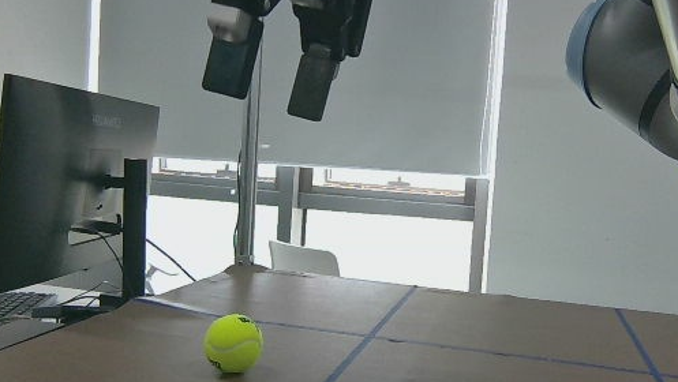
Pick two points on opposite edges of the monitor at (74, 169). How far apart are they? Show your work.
True size ≈ 31.5 cm
Endpoints: (62, 276), (83, 91)
Size in pixels = √((83 − 62)² + (276 − 91)²) = 186 px
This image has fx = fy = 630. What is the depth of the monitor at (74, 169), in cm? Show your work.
Depth = focal length × true size ÷ size in pixels = 630 × 31.5 ÷ 186 = 106.7 cm
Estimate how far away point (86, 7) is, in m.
2.791
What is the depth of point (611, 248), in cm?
249.3
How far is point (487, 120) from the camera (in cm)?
258.7
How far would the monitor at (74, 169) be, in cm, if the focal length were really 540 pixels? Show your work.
Depth = focal length × true size ÷ size in pixels = 540 × 31.5 ÷ 186 = 91.5 cm
